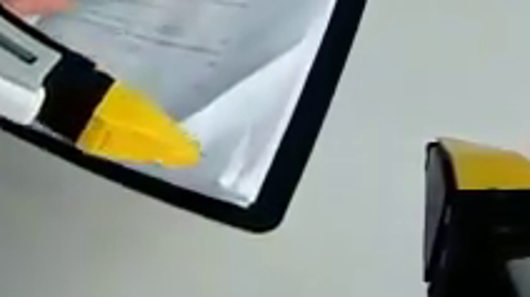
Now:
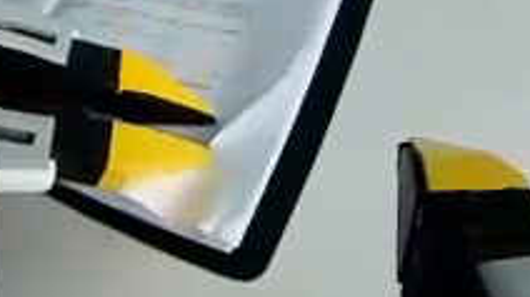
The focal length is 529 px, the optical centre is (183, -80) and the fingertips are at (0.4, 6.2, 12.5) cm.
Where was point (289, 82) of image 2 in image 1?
[296, 52]
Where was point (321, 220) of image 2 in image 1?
[329, 177]
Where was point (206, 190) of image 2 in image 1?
[220, 147]
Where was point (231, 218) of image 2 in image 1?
[247, 173]
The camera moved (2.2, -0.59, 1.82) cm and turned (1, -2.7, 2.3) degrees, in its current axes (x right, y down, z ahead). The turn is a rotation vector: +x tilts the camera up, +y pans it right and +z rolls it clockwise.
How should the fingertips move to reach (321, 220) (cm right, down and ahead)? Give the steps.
In image 1: (329, 177)
Lens distortion: large, but it mostly cancels out here
Without the rotation = (329, 177) rotated by (-1, 2.7, -2.3) degrees = (368, 186)
Disparity in x = 368 − 321 = 47 px
Pixels from centre = 368 − 183 = 185 px
Depth = (focal length × move right − pixels from centre × move ahead) ÷ disparity = (529 × 2.2 − 185 × 1.82) ÷ 47 = (1163.8 − 336.7) ÷ 47 = 827.1 ÷ 47 = 17.6 cm
Right of the camera ≈ 5.3 cm
Down from the camera ≈ 11.7 cm
Offset = (right, down, depth) − fingertips = (5.3, 11.7, 17.6) − (0.4, 6.2, 12.5) = (4.9, 5.5, 5.1) cm
Between the fingers? no
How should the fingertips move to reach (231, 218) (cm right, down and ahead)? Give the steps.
In image 1: (247, 173)
Lens distortion: large, but it mostly cancels out here
Without the rotation = (247, 173) rotated by (-1, 2.7, -2.3) degrees = (284, 183)
Disparity in x = 284 − 231 = 53 px
Pixels from centre = 284 − 183 = 101 px
Depth = (focal length × move right − pixels from centre × move ahead) ÷ disparity = (529 × 2.2 − 101 × 1.82) ÷ 53 = (1163.8 − 183.82) ÷ 53 = 979.98 ÷ 53 = 18.5 cm
Right of the camera ≈ 1.9 cm
Down from the camera ≈ 11.8 cm
Offset = (right, down, depth) − fingertips = (1.9, 11.8, 18.5) − (0.4, 6.2, 12.5) = (1.5, 5.6, 6.0) cm
Between the fingers? no
